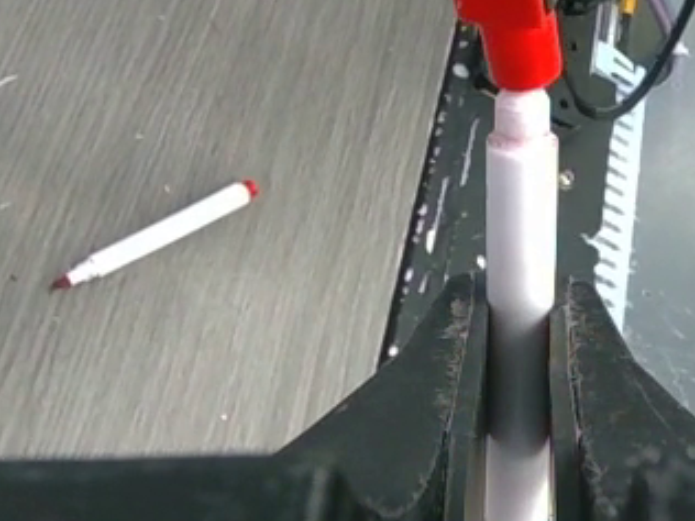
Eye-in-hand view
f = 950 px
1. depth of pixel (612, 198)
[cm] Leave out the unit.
50.4
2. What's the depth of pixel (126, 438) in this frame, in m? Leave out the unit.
0.365
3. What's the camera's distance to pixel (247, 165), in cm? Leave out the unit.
41.5
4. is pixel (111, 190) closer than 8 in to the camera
no
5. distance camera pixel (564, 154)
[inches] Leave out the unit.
19.4
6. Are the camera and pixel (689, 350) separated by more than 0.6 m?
no
